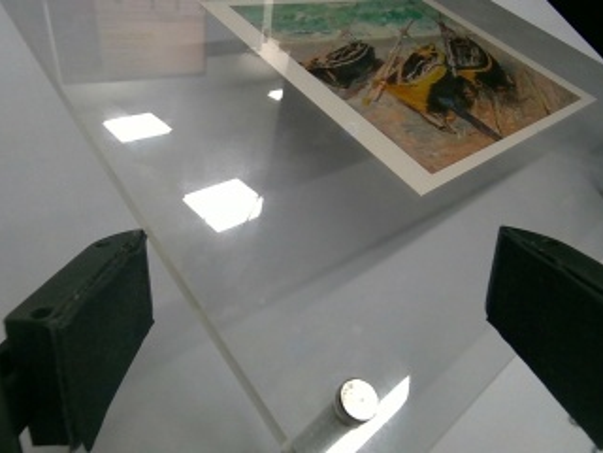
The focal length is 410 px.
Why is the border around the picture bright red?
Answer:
The border around the picture isn't red; it is white or cream.
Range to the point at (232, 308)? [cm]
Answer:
14.3 cm
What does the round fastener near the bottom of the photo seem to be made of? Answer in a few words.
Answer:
Shiny silver metal
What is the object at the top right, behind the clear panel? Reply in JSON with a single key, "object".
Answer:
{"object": "picture of boats on a shore"}
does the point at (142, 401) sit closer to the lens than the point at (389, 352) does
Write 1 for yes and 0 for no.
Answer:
1
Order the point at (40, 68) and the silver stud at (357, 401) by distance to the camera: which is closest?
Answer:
the silver stud at (357, 401)
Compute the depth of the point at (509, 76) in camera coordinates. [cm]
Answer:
22.5 cm
